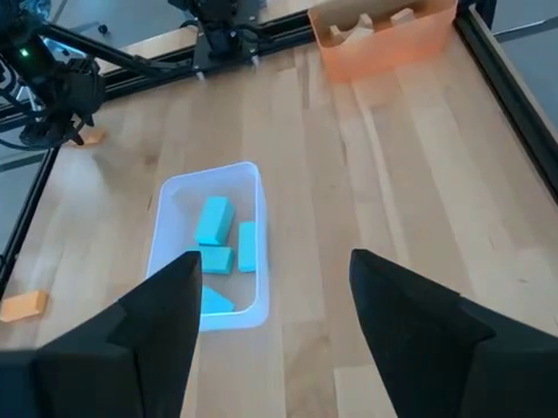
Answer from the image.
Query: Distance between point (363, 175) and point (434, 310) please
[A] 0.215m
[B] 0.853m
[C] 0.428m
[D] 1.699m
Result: C
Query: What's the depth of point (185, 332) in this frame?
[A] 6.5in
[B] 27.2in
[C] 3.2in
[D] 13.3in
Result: C
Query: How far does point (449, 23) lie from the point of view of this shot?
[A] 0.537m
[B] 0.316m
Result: A
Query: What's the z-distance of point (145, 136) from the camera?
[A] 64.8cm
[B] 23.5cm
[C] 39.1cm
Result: A
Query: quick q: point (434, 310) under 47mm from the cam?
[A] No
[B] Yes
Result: A
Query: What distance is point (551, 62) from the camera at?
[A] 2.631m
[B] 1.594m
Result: B
